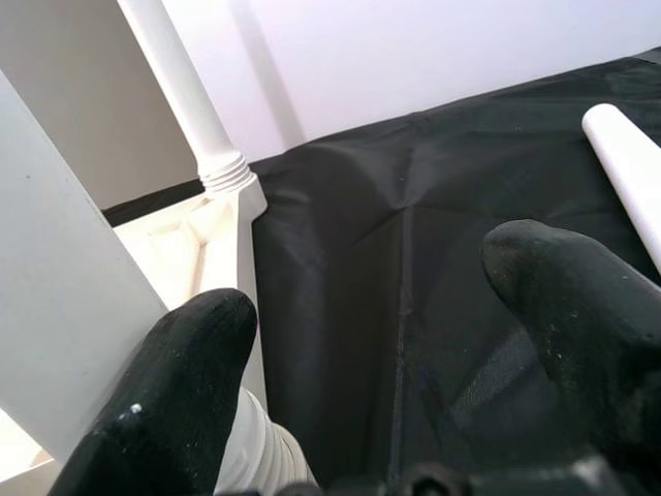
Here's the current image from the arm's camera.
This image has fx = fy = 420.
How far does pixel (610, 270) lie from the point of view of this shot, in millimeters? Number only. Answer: 70
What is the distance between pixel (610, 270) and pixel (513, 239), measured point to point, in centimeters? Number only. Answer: 2.4
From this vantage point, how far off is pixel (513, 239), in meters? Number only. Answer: 0.092
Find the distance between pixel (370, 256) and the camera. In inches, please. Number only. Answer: 12.4
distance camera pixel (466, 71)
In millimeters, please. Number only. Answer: 492
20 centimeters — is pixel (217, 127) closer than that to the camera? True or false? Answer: False.
